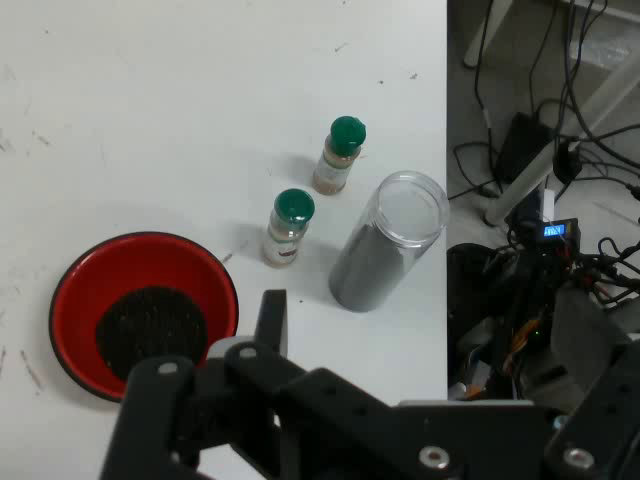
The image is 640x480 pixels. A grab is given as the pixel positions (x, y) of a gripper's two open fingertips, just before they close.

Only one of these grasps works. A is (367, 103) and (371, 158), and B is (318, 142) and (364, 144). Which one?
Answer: B

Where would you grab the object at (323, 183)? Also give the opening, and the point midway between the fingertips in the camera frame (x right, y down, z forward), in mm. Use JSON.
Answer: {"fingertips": [[316, 136], [368, 158]], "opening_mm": 58, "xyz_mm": [23, -95, 623]}

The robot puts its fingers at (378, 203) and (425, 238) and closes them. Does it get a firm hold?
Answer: No

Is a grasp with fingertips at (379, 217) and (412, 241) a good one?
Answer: No

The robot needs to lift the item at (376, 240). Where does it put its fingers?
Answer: [[361, 192], [444, 249]]

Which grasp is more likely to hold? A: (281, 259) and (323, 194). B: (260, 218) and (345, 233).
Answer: A

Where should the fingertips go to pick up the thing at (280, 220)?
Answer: [[260, 211], [319, 230]]

